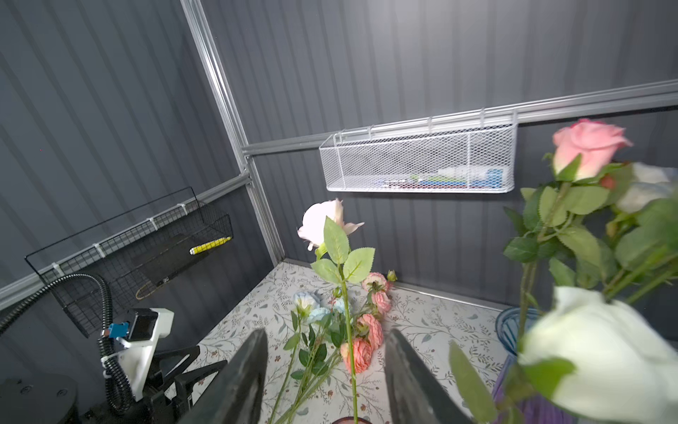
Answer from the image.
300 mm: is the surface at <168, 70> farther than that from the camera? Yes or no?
Yes.
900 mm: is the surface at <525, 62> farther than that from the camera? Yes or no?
No.
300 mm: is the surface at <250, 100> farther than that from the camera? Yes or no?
Yes.
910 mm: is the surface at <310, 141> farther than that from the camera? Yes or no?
No.
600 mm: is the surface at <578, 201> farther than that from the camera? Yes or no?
No.
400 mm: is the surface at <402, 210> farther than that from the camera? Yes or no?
Yes.
